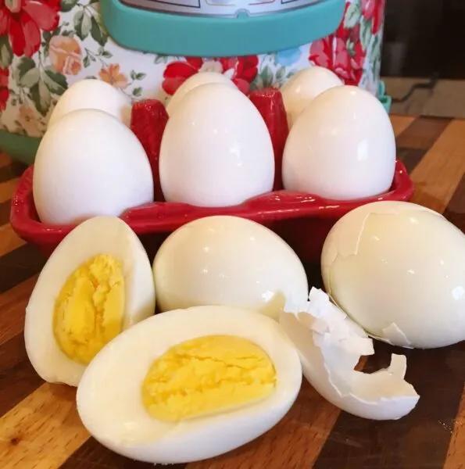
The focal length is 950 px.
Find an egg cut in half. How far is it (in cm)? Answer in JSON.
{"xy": [189, 384], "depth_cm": 26.0}
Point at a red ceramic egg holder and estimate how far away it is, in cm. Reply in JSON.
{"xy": [260, 209], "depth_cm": 31.7}
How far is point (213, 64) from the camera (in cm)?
38.8
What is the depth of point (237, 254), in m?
0.288
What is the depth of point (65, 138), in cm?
31.4
